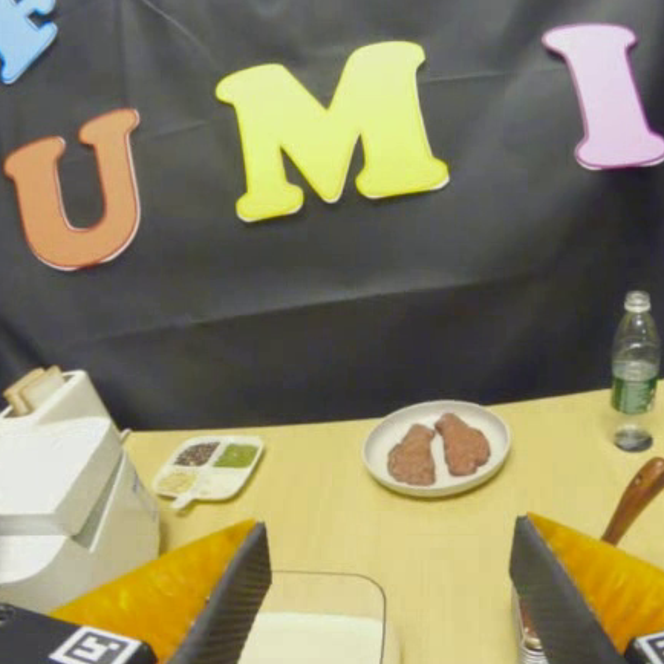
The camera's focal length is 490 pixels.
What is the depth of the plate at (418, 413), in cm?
70.6
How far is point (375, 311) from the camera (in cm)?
85.0
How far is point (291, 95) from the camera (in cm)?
74.7
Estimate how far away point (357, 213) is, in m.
0.805
